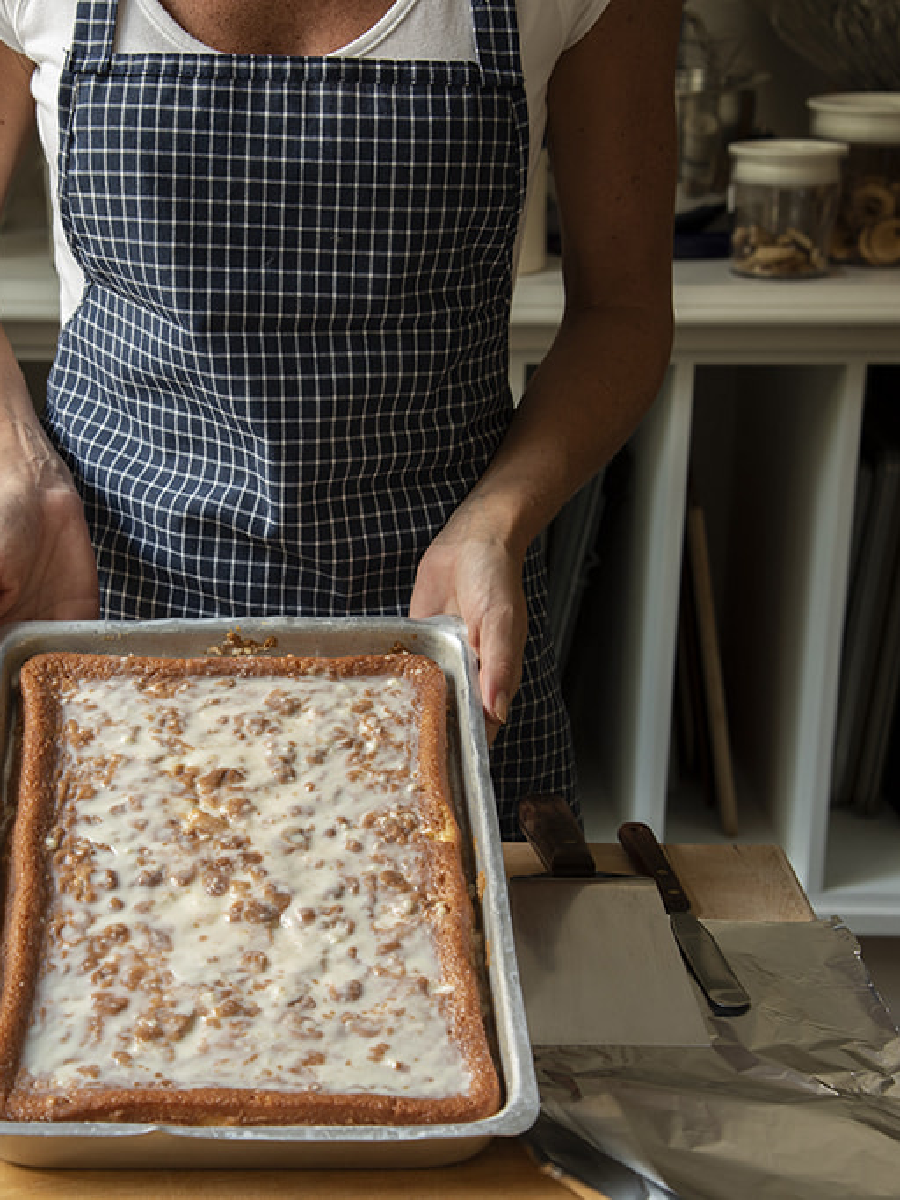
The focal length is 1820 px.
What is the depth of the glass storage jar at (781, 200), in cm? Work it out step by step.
Edges: (788, 138), (788, 279)
Actual size ≈ 15.4 cm
Size in the image = 279 − 138 = 141 px
Depth = focal length × actual size ÷ size in the image = 1820 × 15.4 ÷ 141 = 198.8 cm
